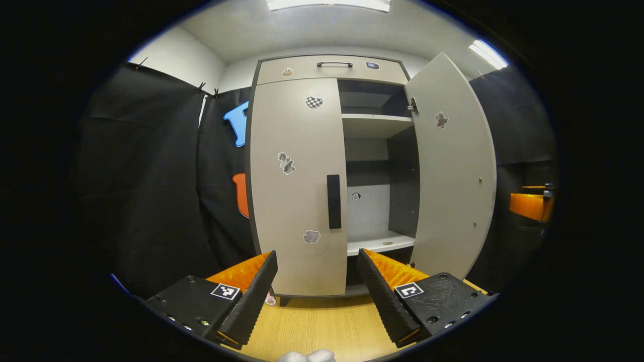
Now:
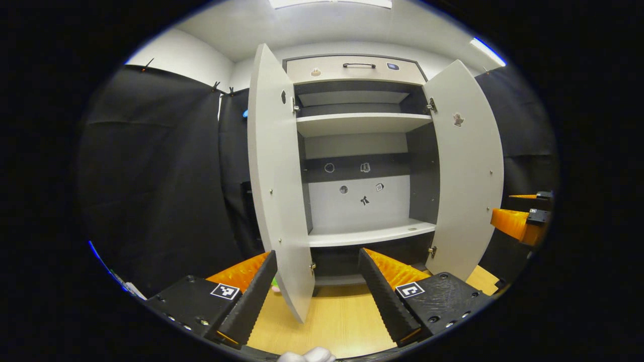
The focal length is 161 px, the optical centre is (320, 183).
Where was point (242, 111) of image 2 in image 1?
[224, 113]
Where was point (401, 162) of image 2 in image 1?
[380, 170]
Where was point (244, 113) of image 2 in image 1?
[226, 116]
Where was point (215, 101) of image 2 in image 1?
[198, 102]
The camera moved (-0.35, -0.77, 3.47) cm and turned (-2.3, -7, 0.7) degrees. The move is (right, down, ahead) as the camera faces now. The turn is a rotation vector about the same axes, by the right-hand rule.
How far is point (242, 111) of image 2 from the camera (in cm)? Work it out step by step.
In image 1: (224, 113)
Lens distortion: too large to triangulate
Estimated depth ≈ 89.1 cm
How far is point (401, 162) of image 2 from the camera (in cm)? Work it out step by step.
In image 1: (380, 170)
Lens distortion: too large to triangulate
Estimated depth ≈ 62.4 cm
